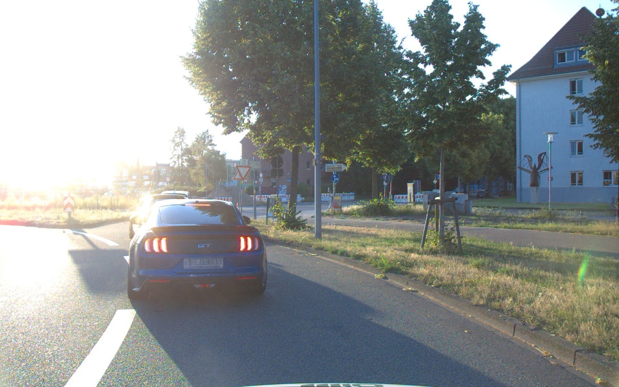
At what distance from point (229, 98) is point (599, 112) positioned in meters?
12.3

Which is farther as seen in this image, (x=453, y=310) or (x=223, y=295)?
(x=223, y=295)

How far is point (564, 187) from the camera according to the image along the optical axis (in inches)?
1918

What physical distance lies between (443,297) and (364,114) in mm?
11869

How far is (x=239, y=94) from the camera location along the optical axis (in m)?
19.4

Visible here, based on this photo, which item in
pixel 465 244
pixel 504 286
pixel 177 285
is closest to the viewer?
pixel 177 285

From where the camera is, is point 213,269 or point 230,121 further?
point 230,121

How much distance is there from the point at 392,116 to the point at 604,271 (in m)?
5.59

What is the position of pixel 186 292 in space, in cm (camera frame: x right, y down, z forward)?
(-167, 126, 676)

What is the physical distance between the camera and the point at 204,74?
62.9 ft

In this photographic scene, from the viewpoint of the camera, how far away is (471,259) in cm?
1043

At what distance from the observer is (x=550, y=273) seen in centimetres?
914

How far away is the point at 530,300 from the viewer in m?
6.83

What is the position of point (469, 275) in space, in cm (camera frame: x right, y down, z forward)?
(254, 133, 850)

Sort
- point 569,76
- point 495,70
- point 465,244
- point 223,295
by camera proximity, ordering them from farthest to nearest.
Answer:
1. point 569,76
2. point 465,244
3. point 495,70
4. point 223,295

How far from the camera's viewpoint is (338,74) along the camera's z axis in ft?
61.3

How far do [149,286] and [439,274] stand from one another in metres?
4.71

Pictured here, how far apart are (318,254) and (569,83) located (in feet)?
144

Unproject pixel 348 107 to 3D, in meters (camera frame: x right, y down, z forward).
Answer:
(1.22, -2.83, 18.76)

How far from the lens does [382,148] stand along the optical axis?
30.7 metres

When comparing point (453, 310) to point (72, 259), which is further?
point (72, 259)

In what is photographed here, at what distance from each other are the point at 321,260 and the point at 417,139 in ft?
11.5

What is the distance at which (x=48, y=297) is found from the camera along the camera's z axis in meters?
7.44
